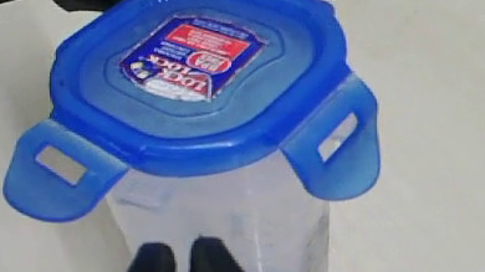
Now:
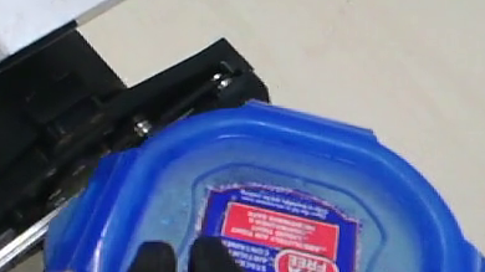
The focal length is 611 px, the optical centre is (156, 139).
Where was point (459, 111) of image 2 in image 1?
out of view
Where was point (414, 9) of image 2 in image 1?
out of view
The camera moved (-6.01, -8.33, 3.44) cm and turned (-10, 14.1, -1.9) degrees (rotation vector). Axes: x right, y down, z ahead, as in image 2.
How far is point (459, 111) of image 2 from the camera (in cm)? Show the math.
Same point in image 1: out of view, so can't triangulate
Estimated depth ~ 42.8 cm
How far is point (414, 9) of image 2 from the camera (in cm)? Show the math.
Same point in image 1: out of view, so can't triangulate
Estimated depth ~ 49.0 cm
